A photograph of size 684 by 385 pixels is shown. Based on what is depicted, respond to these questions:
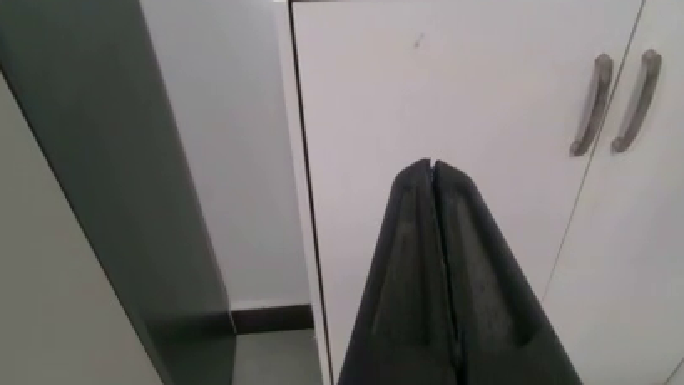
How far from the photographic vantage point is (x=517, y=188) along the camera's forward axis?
17.41 inches

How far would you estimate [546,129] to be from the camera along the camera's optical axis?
0.404 meters

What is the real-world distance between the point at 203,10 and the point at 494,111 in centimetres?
35.5

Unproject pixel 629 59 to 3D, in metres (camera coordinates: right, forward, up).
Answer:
(0.201, 0.365, 0.093)

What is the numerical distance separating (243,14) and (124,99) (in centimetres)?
15.6

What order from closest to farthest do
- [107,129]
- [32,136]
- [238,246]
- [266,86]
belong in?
[32,136] < [107,129] < [266,86] < [238,246]

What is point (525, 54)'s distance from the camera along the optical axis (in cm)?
36.0

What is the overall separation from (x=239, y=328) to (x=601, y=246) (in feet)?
2.127

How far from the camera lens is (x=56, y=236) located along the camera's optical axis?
0.454 metres

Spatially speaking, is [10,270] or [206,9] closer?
[10,270]

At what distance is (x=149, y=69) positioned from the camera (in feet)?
2.010

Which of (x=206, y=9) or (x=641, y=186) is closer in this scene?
(x=641, y=186)

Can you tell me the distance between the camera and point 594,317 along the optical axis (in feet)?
1.904

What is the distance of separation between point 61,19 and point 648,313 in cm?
63.0

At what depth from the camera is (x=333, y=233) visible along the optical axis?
1.527 feet

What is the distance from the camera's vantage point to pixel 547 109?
0.391 metres

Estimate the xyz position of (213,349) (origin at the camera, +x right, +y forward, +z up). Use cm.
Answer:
(-18.3, 80.0, -22.5)

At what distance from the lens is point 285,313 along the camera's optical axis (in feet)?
3.068

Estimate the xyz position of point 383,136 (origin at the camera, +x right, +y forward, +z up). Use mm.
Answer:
(32, 400, 41)

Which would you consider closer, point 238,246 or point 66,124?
point 66,124

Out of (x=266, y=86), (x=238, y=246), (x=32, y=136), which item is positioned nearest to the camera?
(x=32, y=136)

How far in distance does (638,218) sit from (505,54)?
0.227m

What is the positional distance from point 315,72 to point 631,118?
0.238 metres
